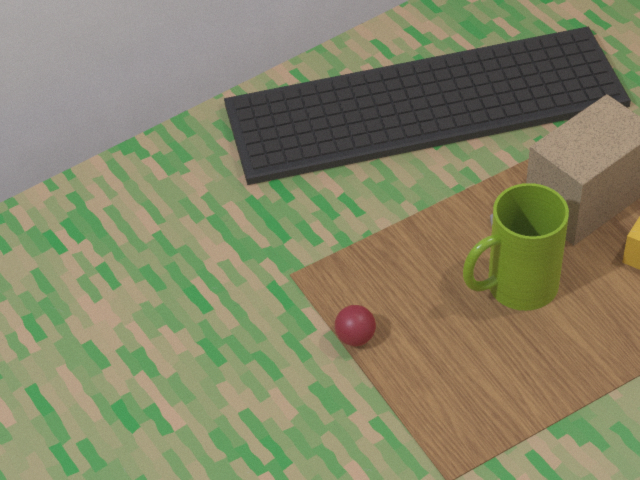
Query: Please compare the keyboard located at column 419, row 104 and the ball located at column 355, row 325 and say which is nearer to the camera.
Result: The ball.
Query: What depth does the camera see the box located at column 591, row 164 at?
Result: About 1.34 m.
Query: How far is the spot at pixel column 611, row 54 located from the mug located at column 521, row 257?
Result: About 0.40 m.
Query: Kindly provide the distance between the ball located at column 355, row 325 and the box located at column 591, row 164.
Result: About 0.28 m.
